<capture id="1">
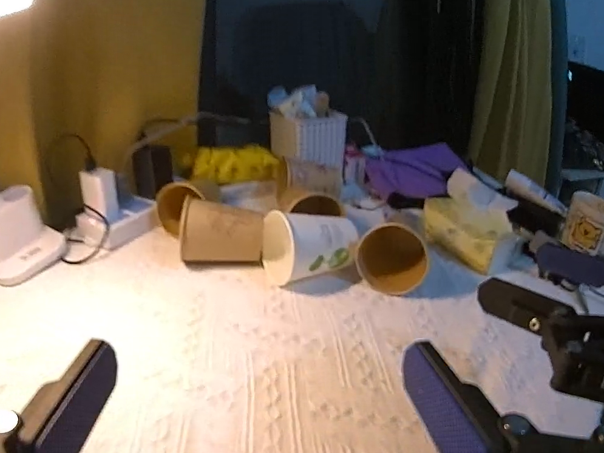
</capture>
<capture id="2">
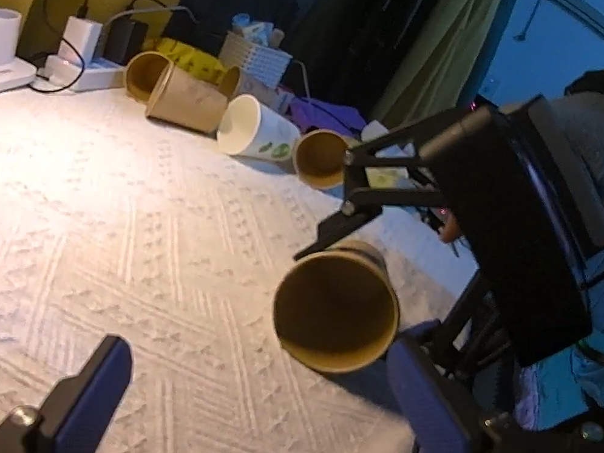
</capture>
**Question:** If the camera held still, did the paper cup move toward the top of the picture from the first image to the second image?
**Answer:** yes

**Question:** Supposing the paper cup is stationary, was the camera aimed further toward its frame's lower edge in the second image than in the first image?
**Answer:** yes

